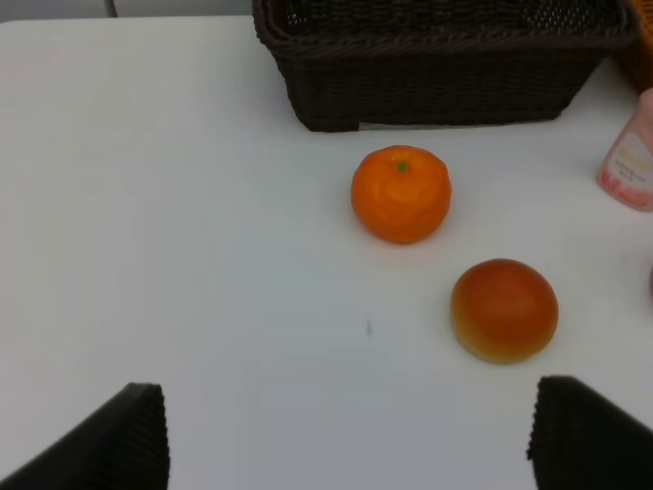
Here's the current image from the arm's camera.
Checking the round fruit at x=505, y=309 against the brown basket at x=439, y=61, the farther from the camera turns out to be the brown basket.
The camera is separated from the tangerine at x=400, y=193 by 16 inches.
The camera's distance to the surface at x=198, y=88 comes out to 21 inches.
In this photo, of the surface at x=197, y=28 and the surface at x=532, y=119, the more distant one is the surface at x=197, y=28.
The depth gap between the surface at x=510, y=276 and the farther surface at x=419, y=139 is 5 inches.
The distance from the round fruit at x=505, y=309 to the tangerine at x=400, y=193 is 4 inches.
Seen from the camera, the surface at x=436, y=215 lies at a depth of 16 inches.
